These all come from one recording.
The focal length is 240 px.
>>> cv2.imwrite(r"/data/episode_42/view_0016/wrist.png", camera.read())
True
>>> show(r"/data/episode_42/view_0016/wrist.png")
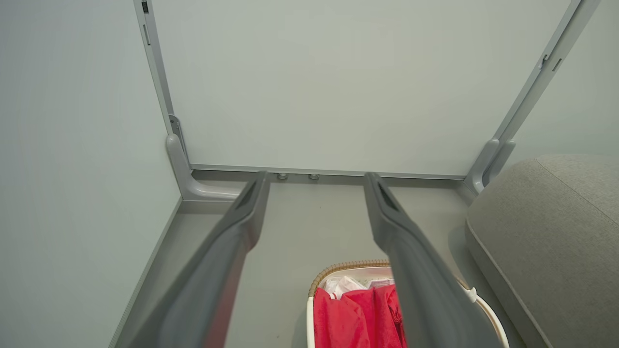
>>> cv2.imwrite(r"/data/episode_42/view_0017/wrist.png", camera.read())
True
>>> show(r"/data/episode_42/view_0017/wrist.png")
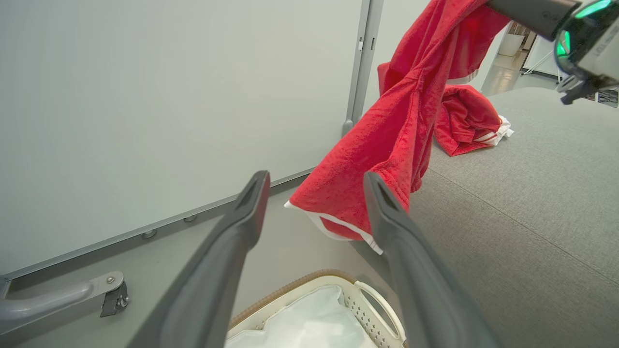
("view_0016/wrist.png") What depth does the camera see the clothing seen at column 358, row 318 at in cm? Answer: roughly 35.0 cm
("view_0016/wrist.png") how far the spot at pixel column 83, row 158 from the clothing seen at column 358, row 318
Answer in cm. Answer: roughly 44.4 cm
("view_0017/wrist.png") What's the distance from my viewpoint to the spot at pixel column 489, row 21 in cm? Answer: roughly 17.8 cm
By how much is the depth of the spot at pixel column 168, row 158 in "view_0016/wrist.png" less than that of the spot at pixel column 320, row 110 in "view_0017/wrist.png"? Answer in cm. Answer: 23.0 cm
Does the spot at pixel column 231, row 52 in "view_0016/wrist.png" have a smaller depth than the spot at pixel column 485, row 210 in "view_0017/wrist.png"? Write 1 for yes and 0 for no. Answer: 0
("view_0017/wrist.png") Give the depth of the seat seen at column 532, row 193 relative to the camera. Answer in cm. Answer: roughly 36.3 cm
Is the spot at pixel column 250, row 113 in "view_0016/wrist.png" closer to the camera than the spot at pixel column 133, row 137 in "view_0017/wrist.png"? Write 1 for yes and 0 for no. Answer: 0
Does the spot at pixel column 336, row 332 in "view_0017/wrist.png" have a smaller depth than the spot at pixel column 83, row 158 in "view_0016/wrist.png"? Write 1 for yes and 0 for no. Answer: 0
